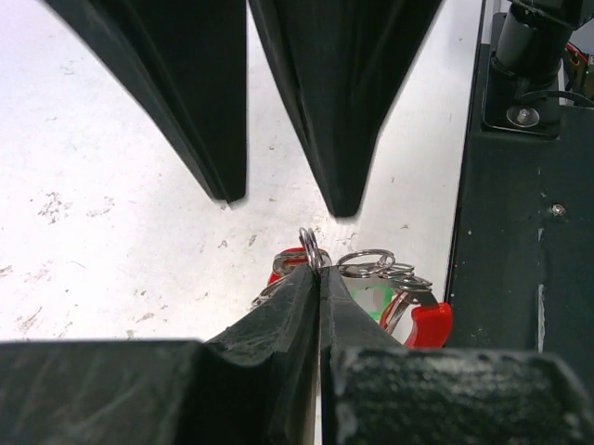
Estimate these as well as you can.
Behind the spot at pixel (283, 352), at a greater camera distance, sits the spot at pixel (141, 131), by 35.4 cm.
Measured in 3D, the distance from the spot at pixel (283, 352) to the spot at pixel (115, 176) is 36.9 cm.
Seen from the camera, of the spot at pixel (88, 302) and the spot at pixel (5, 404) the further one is the spot at pixel (88, 302).
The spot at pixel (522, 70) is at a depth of 37.5 cm.
